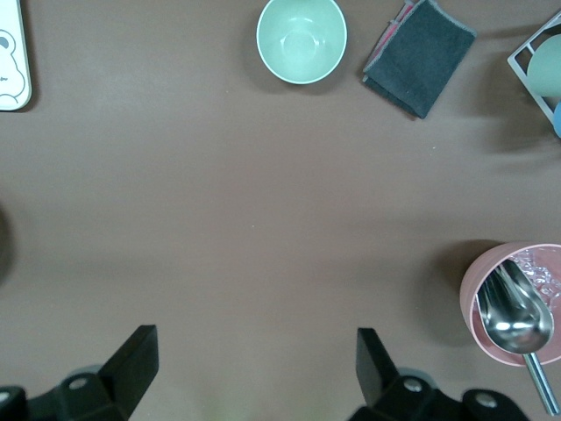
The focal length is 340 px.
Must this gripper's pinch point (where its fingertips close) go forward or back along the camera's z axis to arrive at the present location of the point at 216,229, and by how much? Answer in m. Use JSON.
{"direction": "forward", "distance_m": 0.389}

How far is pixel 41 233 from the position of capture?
549 mm

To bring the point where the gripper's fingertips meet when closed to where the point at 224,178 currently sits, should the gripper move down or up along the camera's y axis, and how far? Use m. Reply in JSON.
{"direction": "up", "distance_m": 0.113}

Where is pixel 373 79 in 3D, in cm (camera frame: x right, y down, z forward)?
(13.1, -19.1, 48.8)

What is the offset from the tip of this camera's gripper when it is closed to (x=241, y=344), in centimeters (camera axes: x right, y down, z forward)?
(-6.2, 17.4, 43.5)

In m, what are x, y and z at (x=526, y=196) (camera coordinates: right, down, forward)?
(0.399, -0.026, 0.550)

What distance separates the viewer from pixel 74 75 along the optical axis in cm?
49.8

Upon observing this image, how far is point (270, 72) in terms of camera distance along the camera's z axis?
0.503m

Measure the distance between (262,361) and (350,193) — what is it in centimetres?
33.8

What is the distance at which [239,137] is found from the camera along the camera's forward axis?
20.56 inches

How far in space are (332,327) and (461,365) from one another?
0.254 m

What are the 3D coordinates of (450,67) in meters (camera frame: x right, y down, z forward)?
(0.247, -0.212, 0.496)

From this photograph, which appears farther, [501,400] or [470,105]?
[470,105]

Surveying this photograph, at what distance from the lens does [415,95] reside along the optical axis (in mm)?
496

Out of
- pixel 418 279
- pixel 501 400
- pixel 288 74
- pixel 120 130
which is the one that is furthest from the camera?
pixel 418 279

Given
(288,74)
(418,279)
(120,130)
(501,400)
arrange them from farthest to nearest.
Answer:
(418,279), (120,130), (288,74), (501,400)

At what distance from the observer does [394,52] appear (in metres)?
0.481

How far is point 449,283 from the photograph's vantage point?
581 millimetres

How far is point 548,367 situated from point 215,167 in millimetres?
699

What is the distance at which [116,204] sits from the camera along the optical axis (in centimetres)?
54.1

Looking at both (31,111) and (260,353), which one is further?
(260,353)

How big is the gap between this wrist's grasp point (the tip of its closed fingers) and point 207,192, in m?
0.402

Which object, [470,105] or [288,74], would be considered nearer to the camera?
[288,74]

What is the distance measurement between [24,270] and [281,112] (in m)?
0.499

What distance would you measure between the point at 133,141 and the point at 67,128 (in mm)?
101

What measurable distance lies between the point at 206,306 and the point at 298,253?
183 mm

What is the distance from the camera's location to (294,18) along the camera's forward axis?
47.7 centimetres
